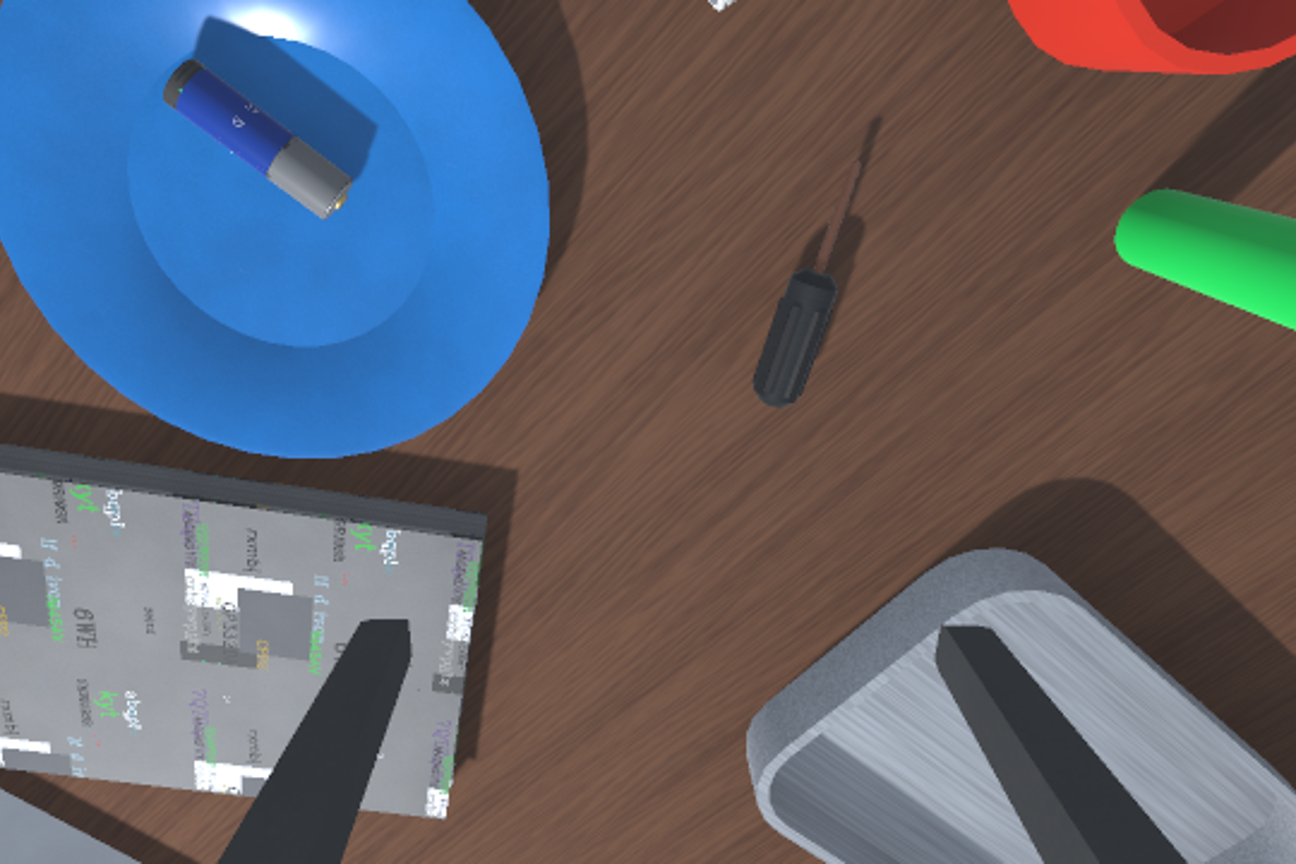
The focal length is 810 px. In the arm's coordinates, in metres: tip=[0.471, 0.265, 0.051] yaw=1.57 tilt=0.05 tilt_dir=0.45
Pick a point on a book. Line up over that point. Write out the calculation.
Book: at (164, 615)
Going straight down, the gripper lands at: (631, 340)
Offset right in the image ≈ -0.164 m
Offset up in the image ≈ -0.096 m
Image right, in the arm's axes = (cos(yaw), sin(yaw)) = (cos(1.57), sin(1.57)) = (0.001, 1.000)
Image up, in the arm's axes = (-sin(yaw), cos(yaw)) = (-1.000, 0.001)
Move = offset right · image right + offset up · image up = -0.164 · (0.001, 1.000) + (-0.096) · (-1.000, 0.001) = (0.096, -0.164) m
New position = tip + move = (0.471, 0.265) + (0.096, -0.164) = (0.567, 0.101) m
Distance to move = √(0.096² + (-0.164)²) = 0.190 m
Lined up to begin with (within 0.02 m)? 0.190 ≥ 0.02, so no
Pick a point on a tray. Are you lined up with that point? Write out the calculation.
Tray: at (934, 771)
Going straight down, the gripper lands at: (631, 340)
Offset right in the image ≈ 0.130 m
Offset up in the image ≈ -0.189 m
Image right, in the arm's axes = (cos(yaw), sin(yaw)) = (cos(1.57), sin(1.57)) = (0.001, 1.000)
Image up, in the arm's axes = (-sin(yaw), cos(yaw)) = (-1.000, 0.001)
Move = offset right · image right + offset up · image up = 0.130 · (0.001, 1.000) + (-0.189) · (-1.000, 0.001) = (0.189, 0.130) m
New position = tip + move = (0.471, 0.265) + (0.189, 0.130) = (0.660, 0.395) m
Distance to move = √(0.189² + 0.130²) = 0.229 m
Lined up (within 0.02 m)? 0.229 ≥ 0.02, so no
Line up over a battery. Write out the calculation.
Battery: at (258, 138)
Going straight down, the gripper lands at: (631, 340)
Offset right in the image ≈ -0.102 m
Offset up in the image ≈ 0.064 m
Image right, in the arm's axes = (cos(yaw), sin(yaw)) = (cos(1.57), sin(1.57)) = (0.001, 1.000)
Image up, in the arm's axes = (-sin(yaw), cos(yaw)) = (-1.000, 0.001)
Move = offset right · image right + offset up · image up = -0.102 · (0.001, 1.000) + 0.064 · (-1.000, 0.001) = (-0.064, -0.102) m
New position = tip + move = (0.471, 0.265) + (-0.064, -0.102) = (0.407, 0.163) m
Distance to move = √((-0.064)² + (-0.102)²) = 0.120 m
Lined up to begin with (within 0.02 m)? 0.120 ≥ 0.02, so no
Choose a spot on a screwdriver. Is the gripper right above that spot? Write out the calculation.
Screwdriver: at (800, 320)
Going straight down, the gripper lands at: (631, 340)
Offset right in the image ≈ 0.050 m
Offset up in the image ≈ 0.011 m
Image right, in the arm's axes = (cos(yaw), sin(yaw)) = (cos(1.57), sin(1.57)) = (0.001, 1.000)
Image up, in the arm's axes = (-sin(yaw), cos(yaw)) = (-1.000, 0.001)
Move = offset right · image right + offset up · image up = 0.050 · (0.001, 1.000) + 0.011 · (-1.000, 0.001) = (-0.011, 0.050) m
New position = tip + move = (0.471, 0.265) + (-0.011, 0.050) = (0.460, 0.315) m
Distance to move = √((-0.011)² + 0.050²) = 0.051 m
Lined up (within 0.02 m)? 0.051 ≥ 0.02, so no
